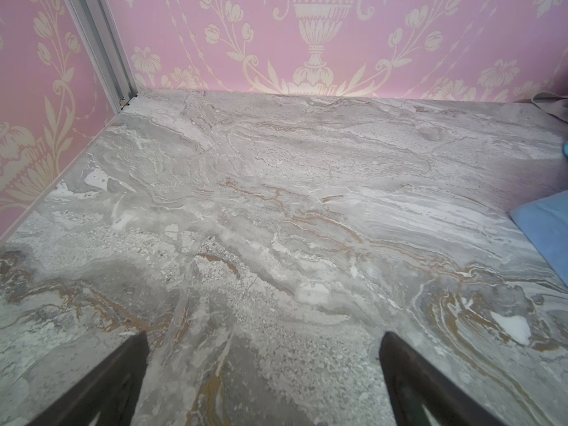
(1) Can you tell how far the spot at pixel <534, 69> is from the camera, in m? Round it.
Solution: 0.39 m
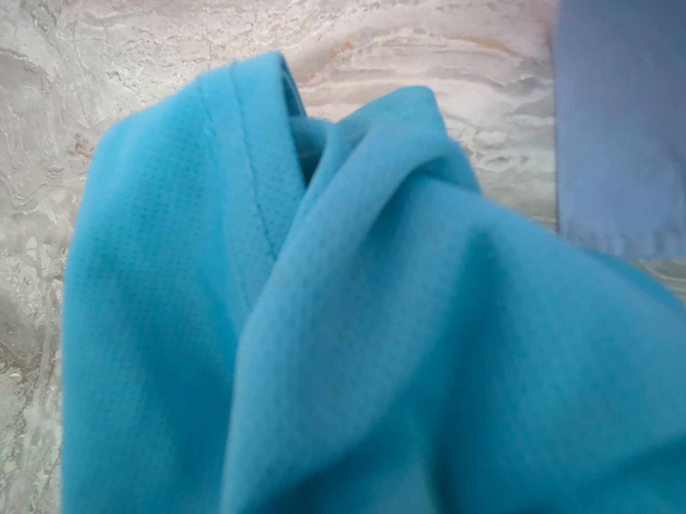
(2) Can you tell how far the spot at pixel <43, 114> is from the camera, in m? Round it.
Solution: 0.19 m
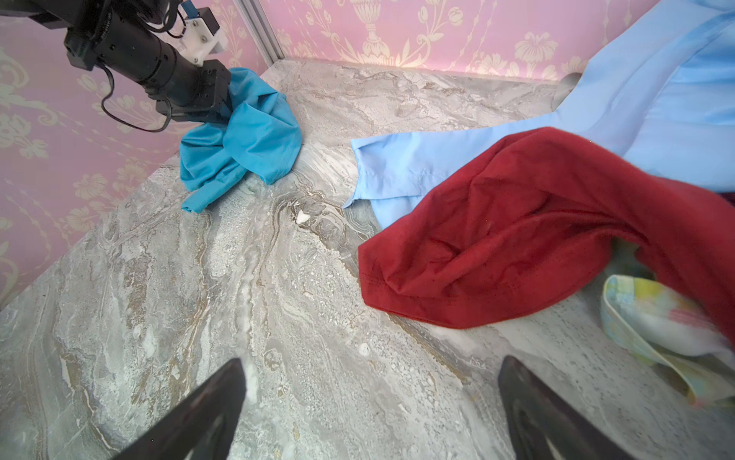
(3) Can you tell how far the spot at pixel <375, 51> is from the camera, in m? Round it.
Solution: 0.51 m
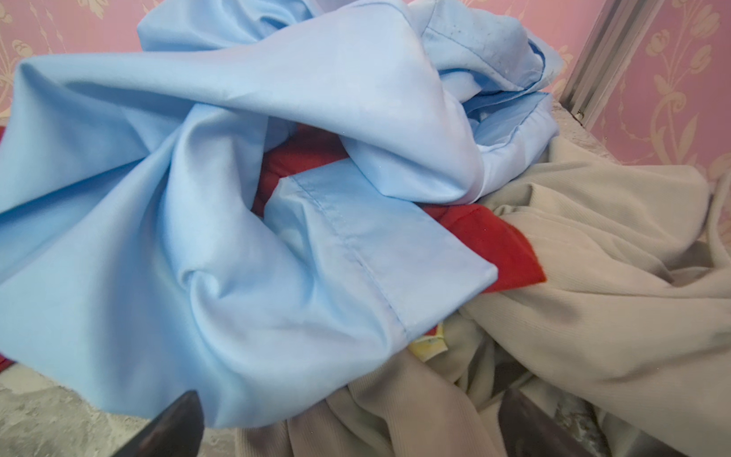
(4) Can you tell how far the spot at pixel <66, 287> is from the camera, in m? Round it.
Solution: 0.09 m
